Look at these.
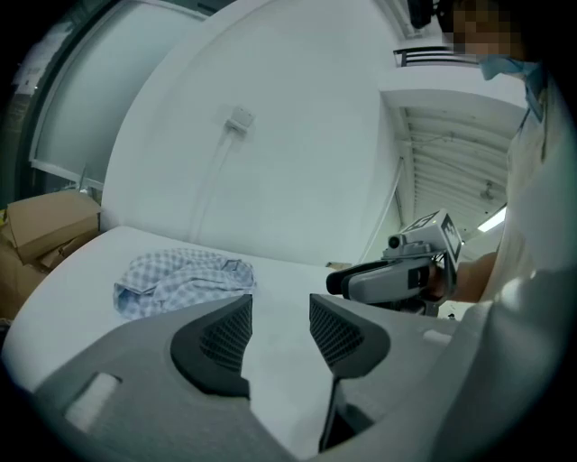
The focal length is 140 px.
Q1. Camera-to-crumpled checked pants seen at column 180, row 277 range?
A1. 205 mm.

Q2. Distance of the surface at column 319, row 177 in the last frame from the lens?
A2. 743 mm.

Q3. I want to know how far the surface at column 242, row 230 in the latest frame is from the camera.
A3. 595 mm.

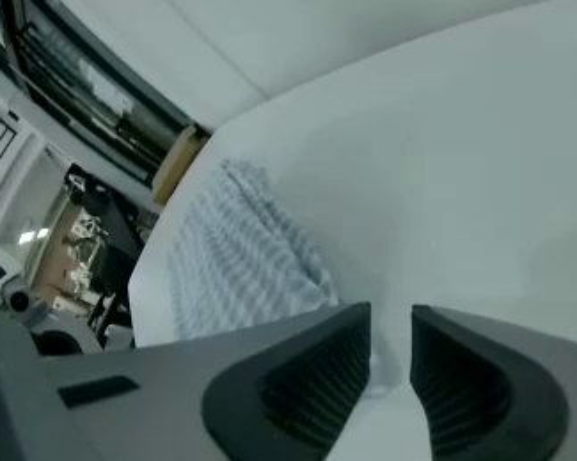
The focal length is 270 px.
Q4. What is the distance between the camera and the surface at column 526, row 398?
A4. 41 mm.

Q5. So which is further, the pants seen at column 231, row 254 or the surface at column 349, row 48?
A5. The surface at column 349, row 48.

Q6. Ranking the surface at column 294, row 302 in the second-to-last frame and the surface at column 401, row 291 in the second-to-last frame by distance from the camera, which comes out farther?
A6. The surface at column 294, row 302 in the second-to-last frame.

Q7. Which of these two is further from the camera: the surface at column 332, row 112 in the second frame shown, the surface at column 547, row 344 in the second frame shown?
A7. The surface at column 332, row 112 in the second frame shown.

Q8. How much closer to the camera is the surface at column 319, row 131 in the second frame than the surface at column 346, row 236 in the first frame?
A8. 867 mm.

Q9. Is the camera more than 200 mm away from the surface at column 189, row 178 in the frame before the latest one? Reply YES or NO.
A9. YES.

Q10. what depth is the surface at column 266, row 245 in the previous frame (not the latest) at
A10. 695 mm.

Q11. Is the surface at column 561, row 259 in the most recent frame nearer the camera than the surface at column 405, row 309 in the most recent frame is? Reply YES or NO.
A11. YES.

